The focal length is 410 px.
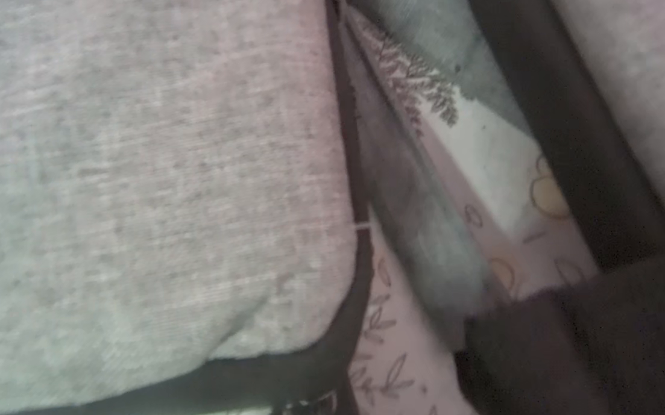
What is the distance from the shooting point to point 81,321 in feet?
0.21

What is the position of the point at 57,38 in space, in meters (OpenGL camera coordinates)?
(-0.049, 0.028, -0.066)

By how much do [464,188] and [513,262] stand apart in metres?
0.02

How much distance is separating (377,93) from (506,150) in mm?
39

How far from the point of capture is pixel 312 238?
72mm

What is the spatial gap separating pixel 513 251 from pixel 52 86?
110 millimetres

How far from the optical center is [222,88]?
0.07 metres

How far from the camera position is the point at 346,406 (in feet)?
0.27

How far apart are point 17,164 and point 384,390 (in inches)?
3.61

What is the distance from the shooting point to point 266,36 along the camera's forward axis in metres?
0.07

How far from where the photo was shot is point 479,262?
0.363 feet

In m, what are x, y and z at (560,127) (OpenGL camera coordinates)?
(0.046, 0.016, -0.083)

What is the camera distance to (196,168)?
2.67 inches

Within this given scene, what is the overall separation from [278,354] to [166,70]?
5.0 cm

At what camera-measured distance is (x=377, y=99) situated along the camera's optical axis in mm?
116

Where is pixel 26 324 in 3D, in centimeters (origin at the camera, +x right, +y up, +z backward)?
(-4.8, -1.7, -6.3)

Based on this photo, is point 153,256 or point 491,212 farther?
point 491,212

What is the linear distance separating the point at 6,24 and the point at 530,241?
0.411ft

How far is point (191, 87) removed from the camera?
2.69 inches

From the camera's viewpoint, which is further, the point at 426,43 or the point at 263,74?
the point at 426,43
